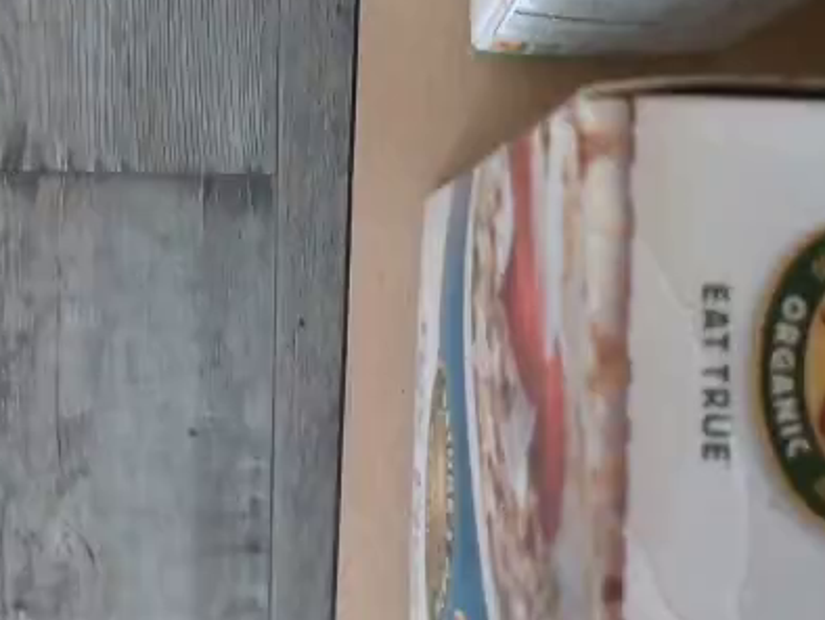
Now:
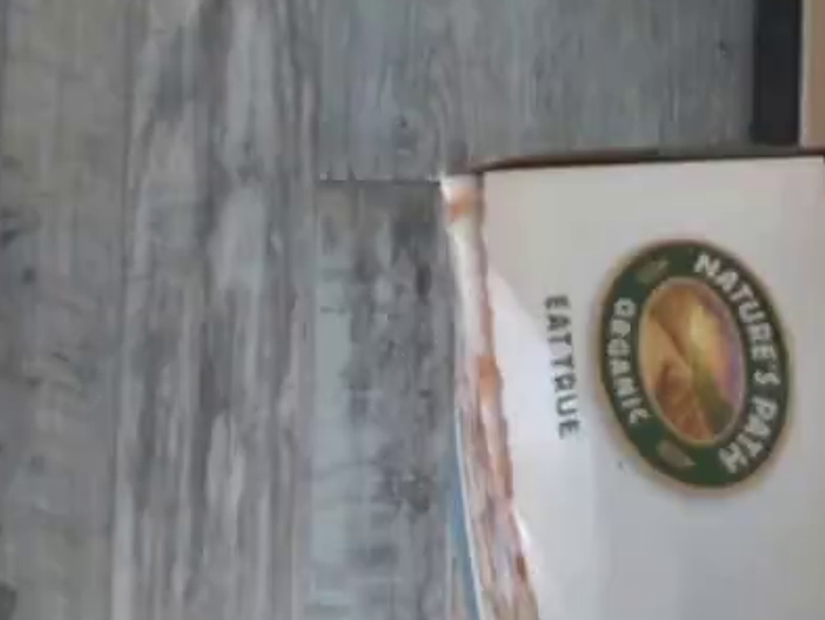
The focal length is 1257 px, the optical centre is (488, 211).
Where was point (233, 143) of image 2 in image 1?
out of view
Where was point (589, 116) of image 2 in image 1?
[178, 92]
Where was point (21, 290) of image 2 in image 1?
out of view
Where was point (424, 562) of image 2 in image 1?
out of view
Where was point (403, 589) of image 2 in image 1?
out of view
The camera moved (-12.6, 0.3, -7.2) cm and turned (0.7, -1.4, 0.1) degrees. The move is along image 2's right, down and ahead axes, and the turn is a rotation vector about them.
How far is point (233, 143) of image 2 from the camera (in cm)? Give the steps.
Same point in image 1: out of view, so can't triangulate
Depth ~ 46.8 cm
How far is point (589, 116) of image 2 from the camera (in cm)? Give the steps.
Same point in image 1: (178, 92)
Lens distortion: small
Corrected for the turn = (178, 92) rotated by (-0.7, 1.4, -0.1) degrees = (211, 109)
Shift in x = 211 - 589 = -378 px
Pixels from centre = 211 - 488 = -277 px
Depth = (focal length * move right - pixels from centre * move ahead) / shift = (1257 * (-12.6) - (-277) * (-7.2)) / (-378) = (-15838.2 - 1994.4) / (-378) = -17832.6 / (-378) = 47.2 cm
